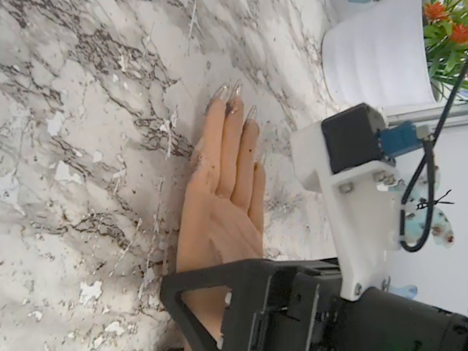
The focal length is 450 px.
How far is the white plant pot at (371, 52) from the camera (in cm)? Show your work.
Real size ≈ 11.5 cm
Opposite edges: (322, 59), (423, 47)
Apparent size = √((423 - 322)² + (59 - 47)²) = 102 px
Depth = focal length · real size / apparent size = 450 · 11.5 / 102 = 50.7 cm
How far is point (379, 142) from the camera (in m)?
0.217
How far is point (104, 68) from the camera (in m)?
0.266
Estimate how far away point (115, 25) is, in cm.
27.5
